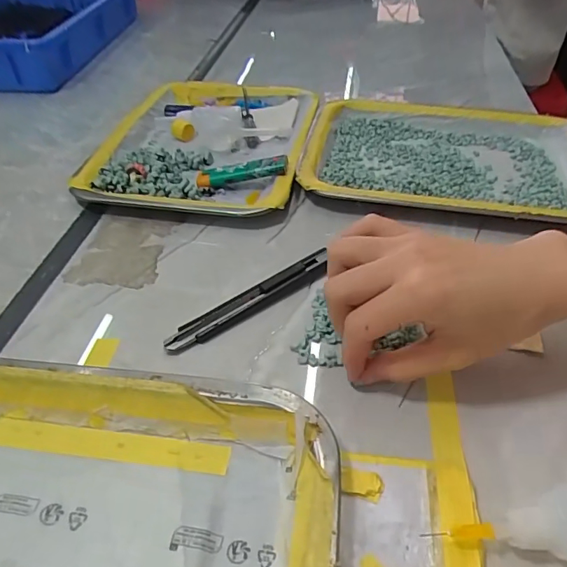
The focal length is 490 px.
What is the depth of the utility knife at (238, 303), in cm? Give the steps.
Opposite edges: (165, 349), (327, 259)
Physical size across the view: about 12.5 cm
Size in pixels = sqrt((327 - 165)^2 + (349 - 259)^2) = 185 px
Depth = focal length * physical size / size in pixels = 490 * 12.5 / 185 = 33.1 cm
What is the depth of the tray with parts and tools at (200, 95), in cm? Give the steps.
Opposite edges: (73, 173), (291, 191)
Physical size across the view: about 21.8 cm
Size in pixels = sqrt((291 - 73)^2 + (191 - 173)^2) = 219 px
Depth = focal length * physical size / size in pixels = 490 * 21.8 / 219 = 48.8 cm
